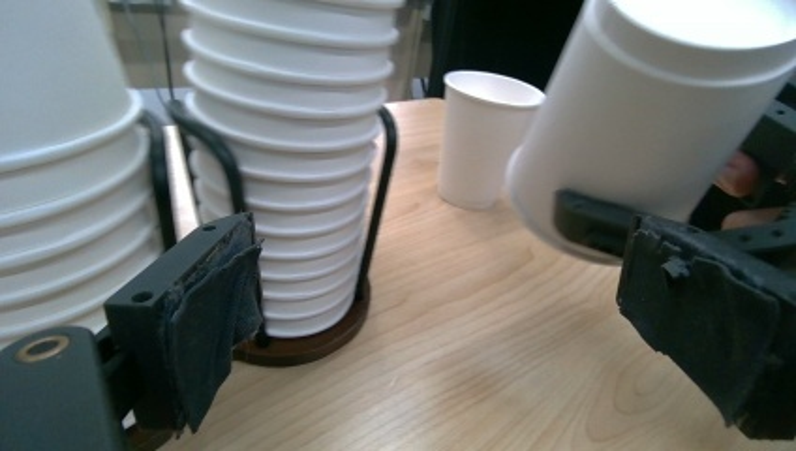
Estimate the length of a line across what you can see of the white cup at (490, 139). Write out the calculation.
Physical size ≈ 12.7 cm
Edge pixels: (485, 207), (495, 76)
Apparent size = √((495 - 485)² + (207 - 76)²) = 131 px
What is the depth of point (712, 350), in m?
0.074
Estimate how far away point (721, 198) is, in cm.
19.4
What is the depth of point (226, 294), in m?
0.081
